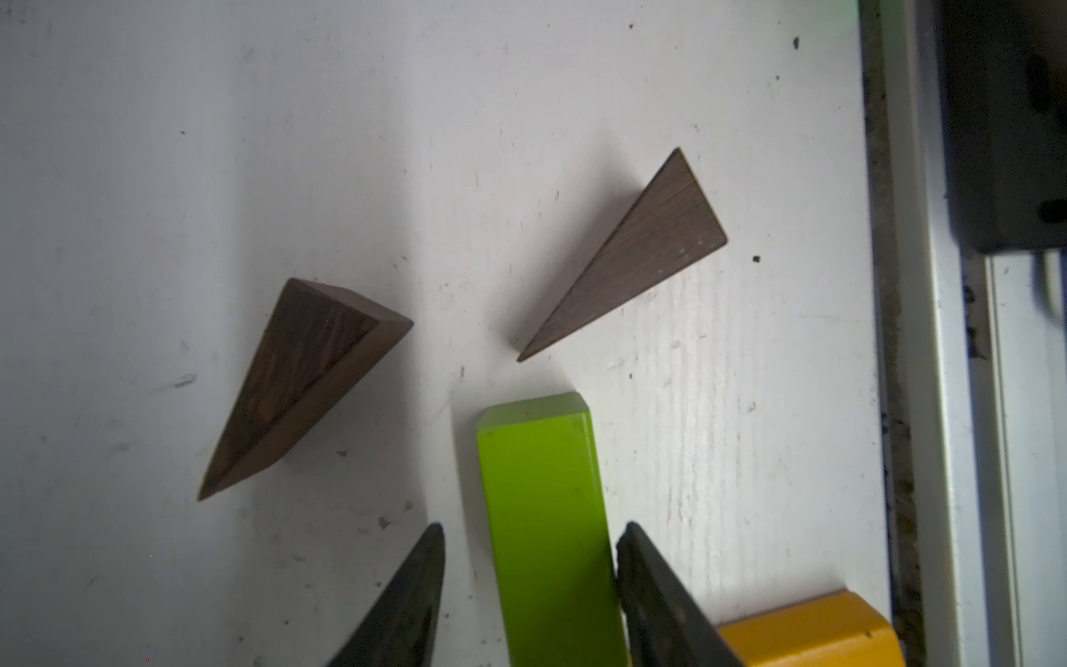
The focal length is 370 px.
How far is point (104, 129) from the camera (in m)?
0.128
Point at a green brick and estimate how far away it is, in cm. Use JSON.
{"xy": [535, 436], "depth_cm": 9.7}
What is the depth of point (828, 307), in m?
0.120
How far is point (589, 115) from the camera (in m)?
0.123
